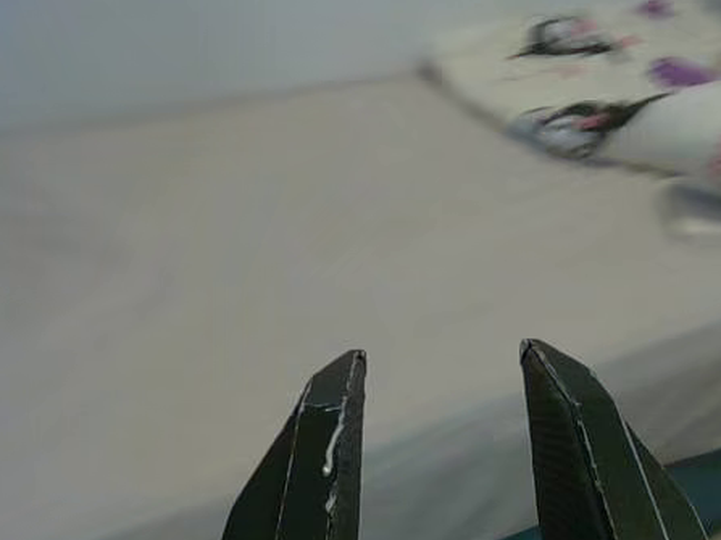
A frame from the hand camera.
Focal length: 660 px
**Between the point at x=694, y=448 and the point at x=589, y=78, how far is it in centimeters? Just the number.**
64.3

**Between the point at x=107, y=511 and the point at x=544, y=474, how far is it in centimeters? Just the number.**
49.3

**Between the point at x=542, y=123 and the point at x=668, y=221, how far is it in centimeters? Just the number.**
25.5

